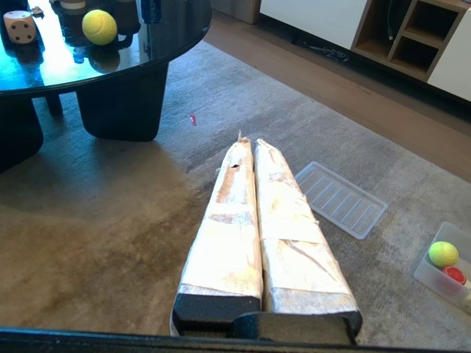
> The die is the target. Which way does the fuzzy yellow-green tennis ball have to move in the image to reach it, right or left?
Left.
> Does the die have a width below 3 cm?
No.
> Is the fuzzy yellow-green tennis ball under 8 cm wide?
Yes.
